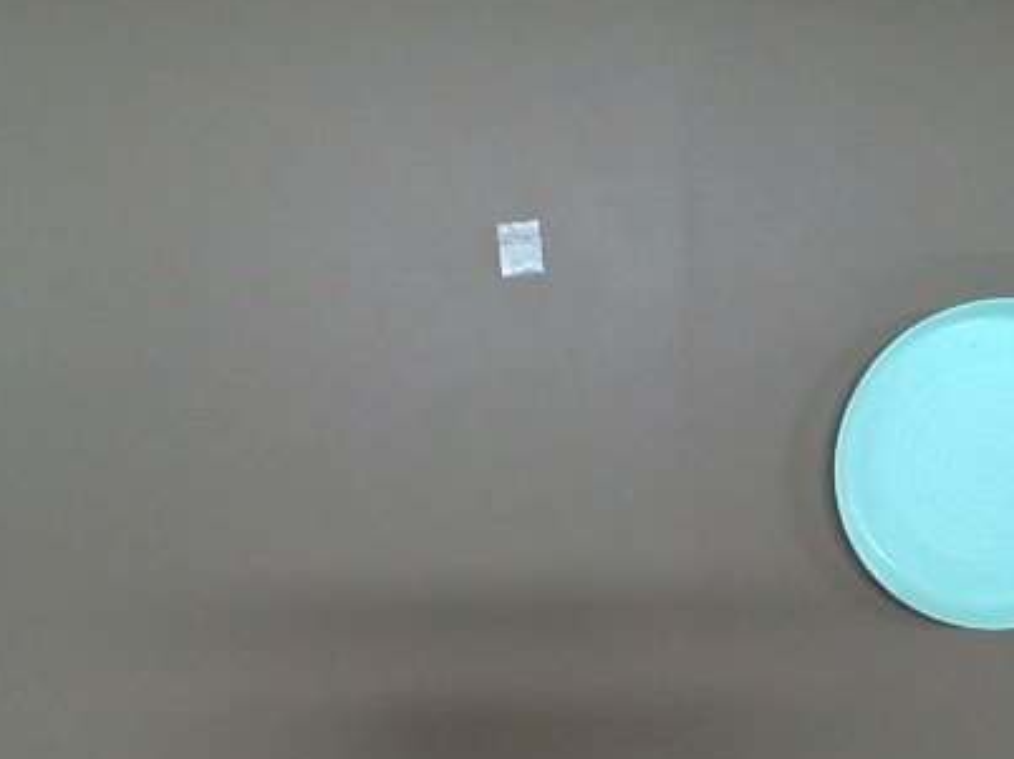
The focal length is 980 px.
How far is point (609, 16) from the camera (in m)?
0.533
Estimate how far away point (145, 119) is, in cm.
54.8
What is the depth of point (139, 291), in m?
0.558
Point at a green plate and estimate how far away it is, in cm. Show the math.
Pixel: (1002, 442)
Edge pixels: (1002, 298), (1002, 629)
Apparent span = 629 - 298 = 331 px
Physical span ≈ 18.5 cm
Depth = focal length × physical span / apparent span = 980 × 18.5 / 331 = 54.8 cm
